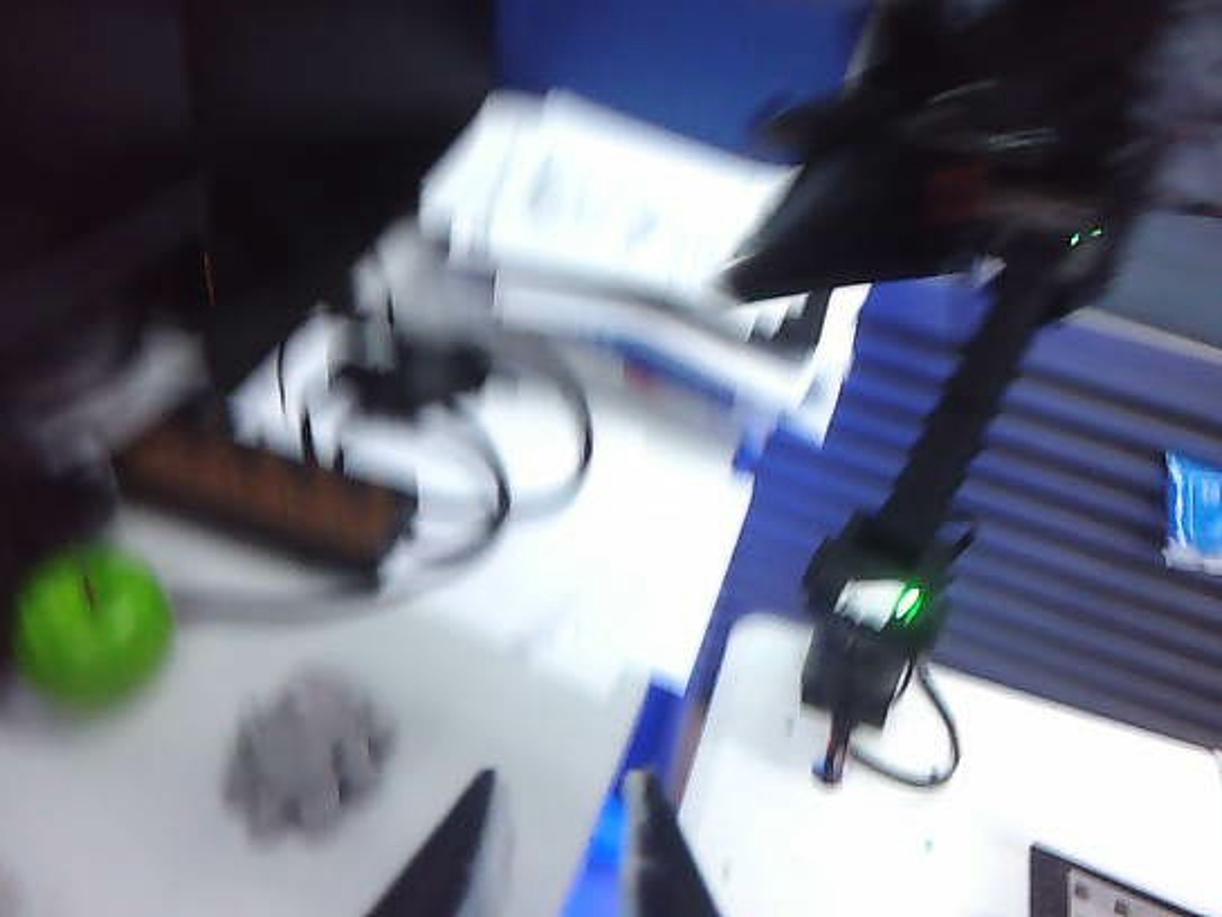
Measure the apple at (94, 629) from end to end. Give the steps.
Physical span ≈ 8.7 cm
Edge pixels: (35, 570), (145, 680)
Span in the image = sqrt((145 - 35)^2 + (680 - 570)^2) = 156 px
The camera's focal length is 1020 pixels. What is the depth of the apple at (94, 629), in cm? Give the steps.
Depth = focal length * physical span / span in the image = 1020 * 8.7 / 156 = 56.9 cm
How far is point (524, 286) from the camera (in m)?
0.846
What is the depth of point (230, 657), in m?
0.629
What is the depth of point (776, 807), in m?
0.603
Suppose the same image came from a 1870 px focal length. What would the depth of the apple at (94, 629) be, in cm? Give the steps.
Depth = focal length * physical span / span in the image = 1870 * 8.7 / 156 = 104.3 cm
